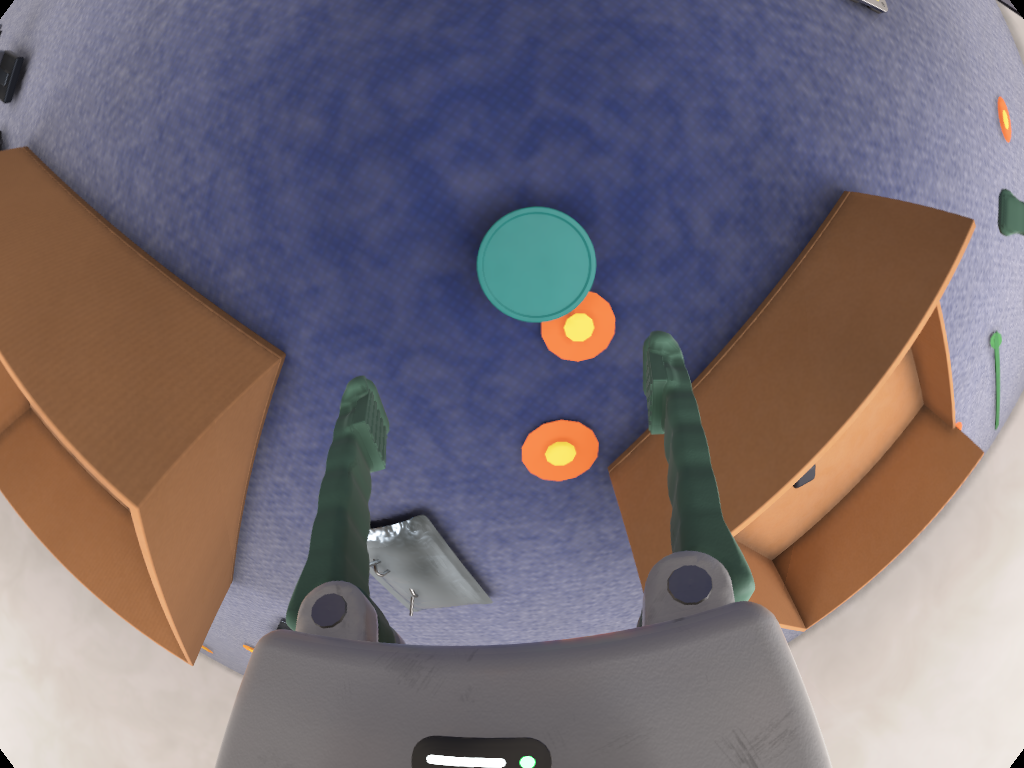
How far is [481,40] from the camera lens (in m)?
0.28

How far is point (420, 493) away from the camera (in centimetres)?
56.6

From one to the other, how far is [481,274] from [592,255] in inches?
4.22

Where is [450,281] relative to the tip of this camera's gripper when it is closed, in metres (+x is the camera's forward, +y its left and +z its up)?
(0.235, 0.068, 0.114)

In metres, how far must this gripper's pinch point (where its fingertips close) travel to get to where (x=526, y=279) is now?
0.20

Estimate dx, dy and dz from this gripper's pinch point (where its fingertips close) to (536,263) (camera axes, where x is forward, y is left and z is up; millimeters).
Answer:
(169, -24, 113)

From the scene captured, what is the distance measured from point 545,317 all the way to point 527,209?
0.352 feet

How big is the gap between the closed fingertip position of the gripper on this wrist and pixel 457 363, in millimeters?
292

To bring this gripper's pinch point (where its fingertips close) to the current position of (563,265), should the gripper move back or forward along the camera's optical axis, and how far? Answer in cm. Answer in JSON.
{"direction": "forward", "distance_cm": 17.0}

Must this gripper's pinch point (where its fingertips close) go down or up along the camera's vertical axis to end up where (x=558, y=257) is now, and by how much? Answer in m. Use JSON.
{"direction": "up", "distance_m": 0.119}

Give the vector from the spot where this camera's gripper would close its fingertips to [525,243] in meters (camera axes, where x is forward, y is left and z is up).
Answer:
(0.160, -0.014, 0.130)

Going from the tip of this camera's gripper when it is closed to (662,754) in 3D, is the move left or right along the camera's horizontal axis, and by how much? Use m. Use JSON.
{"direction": "right", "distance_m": 0.021}

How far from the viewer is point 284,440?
519 millimetres

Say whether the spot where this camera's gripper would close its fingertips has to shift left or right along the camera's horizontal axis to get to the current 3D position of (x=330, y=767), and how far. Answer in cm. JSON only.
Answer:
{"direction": "left", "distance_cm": 2.5}

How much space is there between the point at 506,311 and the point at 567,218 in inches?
4.25

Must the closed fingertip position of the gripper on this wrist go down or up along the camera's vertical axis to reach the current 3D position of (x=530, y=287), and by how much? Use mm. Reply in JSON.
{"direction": "up", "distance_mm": 92}

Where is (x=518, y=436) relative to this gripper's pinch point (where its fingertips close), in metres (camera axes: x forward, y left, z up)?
(0.336, -0.010, -0.072)

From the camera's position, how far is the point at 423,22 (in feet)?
0.87

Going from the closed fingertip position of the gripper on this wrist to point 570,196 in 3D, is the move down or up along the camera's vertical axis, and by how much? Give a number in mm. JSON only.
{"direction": "up", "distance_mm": 199}

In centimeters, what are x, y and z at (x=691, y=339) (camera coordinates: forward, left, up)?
(44.5, -22.9, 5.7)
